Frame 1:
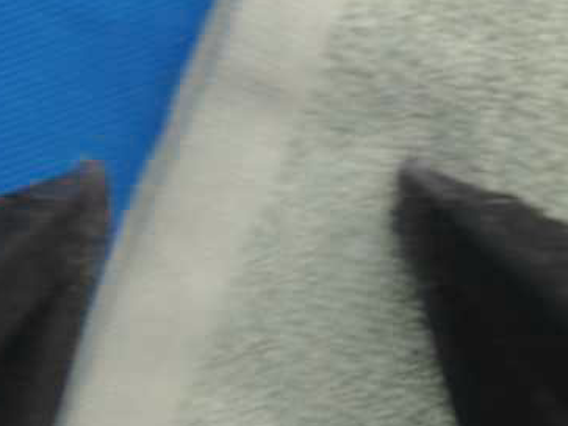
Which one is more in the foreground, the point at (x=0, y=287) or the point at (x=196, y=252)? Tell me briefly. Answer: The point at (x=0, y=287), I think.
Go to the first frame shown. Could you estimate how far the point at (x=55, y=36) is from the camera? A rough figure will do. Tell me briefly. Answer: Close to 14 cm.
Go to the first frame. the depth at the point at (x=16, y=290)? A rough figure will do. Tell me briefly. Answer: Close to 12 cm.
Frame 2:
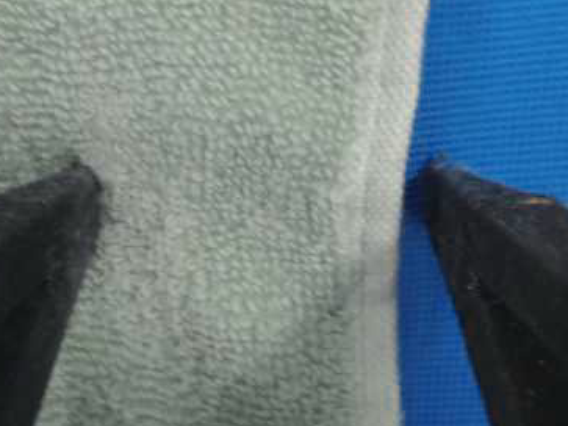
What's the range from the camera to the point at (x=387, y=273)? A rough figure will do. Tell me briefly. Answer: Estimated at 17 cm.
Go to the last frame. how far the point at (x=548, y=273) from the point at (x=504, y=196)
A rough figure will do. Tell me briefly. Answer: Somewhere around 3 cm.
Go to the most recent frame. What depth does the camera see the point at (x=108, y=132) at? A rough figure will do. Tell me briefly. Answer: 16 cm, roughly.
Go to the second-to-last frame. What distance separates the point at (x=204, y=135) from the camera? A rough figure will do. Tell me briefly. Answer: Its depth is about 14 cm.
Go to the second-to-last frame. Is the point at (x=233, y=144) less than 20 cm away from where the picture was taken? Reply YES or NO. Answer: YES
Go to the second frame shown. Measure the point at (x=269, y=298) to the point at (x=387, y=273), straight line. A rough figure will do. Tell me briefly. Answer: My estimate is 2 cm.
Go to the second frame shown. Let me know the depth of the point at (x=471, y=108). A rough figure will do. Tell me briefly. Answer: It's 17 cm away.
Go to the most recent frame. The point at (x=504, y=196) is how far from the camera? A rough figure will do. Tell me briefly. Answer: Depth: 14 cm.
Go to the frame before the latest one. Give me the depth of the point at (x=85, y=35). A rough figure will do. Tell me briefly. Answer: Its depth is about 14 cm.
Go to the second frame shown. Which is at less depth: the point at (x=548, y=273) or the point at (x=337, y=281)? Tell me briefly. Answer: The point at (x=548, y=273), by the look of it.
